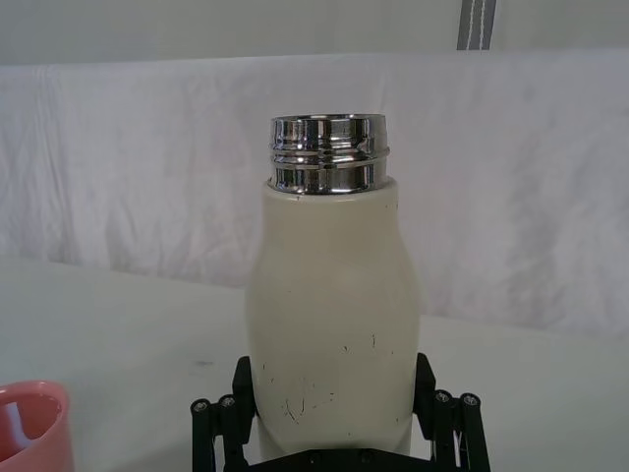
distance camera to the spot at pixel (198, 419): 14.0 centimetres
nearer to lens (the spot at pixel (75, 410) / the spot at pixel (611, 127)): The spot at pixel (75, 410)
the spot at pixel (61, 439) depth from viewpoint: 21.3 centimetres
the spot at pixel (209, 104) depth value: 54.6 centimetres
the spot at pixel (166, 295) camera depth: 55.9 centimetres
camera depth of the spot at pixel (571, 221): 45.4 centimetres
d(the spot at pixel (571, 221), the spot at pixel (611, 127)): 10.9 centimetres
